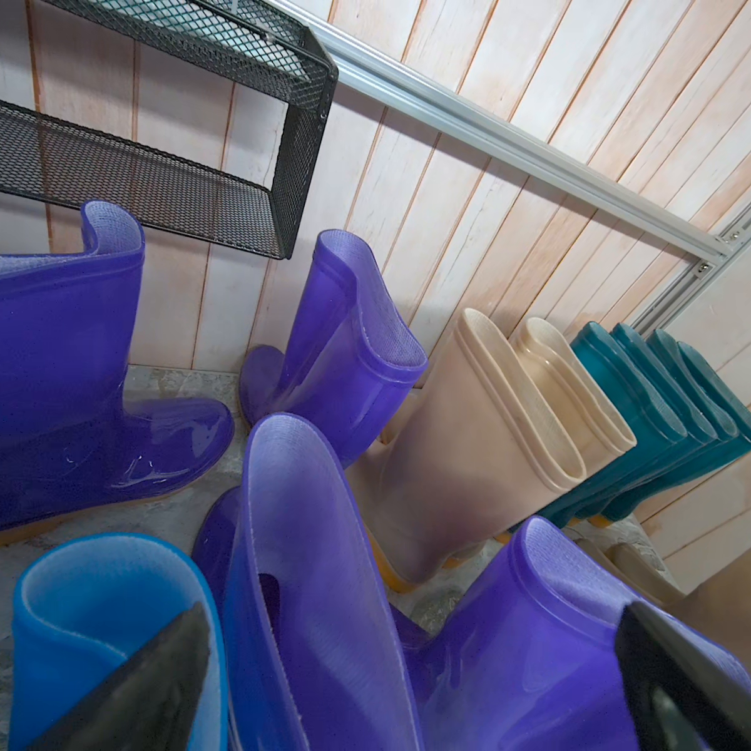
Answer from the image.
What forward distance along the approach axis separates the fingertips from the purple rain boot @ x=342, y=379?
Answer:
218 millimetres
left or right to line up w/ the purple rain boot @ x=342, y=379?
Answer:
left
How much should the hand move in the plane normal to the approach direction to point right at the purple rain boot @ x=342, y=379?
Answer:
left 52 millimetres / down 51 millimetres
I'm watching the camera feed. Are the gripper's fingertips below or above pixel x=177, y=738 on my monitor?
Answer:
above
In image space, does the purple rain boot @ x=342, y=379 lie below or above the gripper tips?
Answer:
above
